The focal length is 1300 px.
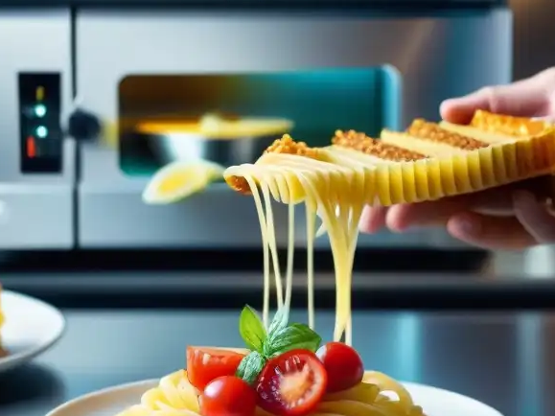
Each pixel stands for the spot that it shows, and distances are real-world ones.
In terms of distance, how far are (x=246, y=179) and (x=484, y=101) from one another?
0.50m

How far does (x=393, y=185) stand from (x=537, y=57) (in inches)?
52.2

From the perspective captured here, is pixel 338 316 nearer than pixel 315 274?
Yes

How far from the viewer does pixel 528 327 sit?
1489 millimetres

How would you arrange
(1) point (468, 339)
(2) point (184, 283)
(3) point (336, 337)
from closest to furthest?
(3) point (336, 337), (1) point (468, 339), (2) point (184, 283)

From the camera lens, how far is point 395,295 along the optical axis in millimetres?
1929

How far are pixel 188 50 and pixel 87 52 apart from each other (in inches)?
6.0

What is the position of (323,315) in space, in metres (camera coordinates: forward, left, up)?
(1.60, -0.06, -0.13)

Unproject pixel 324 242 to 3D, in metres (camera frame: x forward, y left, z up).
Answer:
(1.94, -0.07, -0.05)

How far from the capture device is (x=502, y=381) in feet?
4.06

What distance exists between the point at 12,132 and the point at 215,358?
1.10m

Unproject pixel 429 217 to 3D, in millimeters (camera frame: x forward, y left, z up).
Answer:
(1348, -158, -9)

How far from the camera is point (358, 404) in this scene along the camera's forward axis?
3.03 ft

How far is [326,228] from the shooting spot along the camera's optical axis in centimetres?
104

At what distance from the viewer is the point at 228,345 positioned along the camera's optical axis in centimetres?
135

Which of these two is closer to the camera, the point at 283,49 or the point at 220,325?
the point at 220,325

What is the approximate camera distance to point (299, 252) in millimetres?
2008

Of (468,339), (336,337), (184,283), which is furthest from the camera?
(184,283)

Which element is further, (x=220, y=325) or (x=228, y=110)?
(x=228, y=110)

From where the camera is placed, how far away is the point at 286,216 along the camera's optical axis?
198 cm

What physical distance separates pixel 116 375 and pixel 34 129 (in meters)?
0.80

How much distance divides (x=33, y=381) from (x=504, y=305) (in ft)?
3.02

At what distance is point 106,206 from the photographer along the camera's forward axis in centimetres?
196
